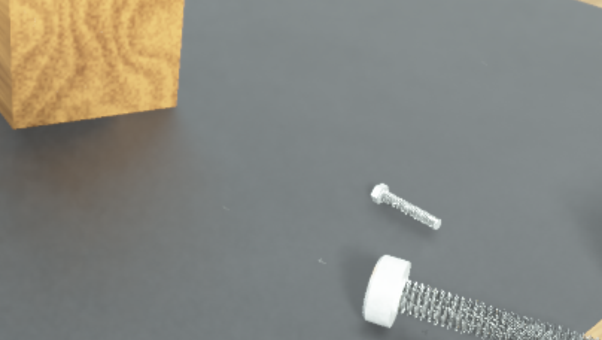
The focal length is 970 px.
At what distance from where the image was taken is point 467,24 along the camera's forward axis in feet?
1.346

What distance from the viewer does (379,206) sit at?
0.265 meters

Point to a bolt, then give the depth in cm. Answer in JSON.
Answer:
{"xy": [404, 206], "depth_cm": 26.0}

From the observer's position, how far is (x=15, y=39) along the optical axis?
265 mm

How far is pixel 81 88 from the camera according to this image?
0.928 ft

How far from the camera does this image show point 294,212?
25.6 cm

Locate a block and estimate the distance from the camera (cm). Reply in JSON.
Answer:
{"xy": [42, 0], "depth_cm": 26.4}
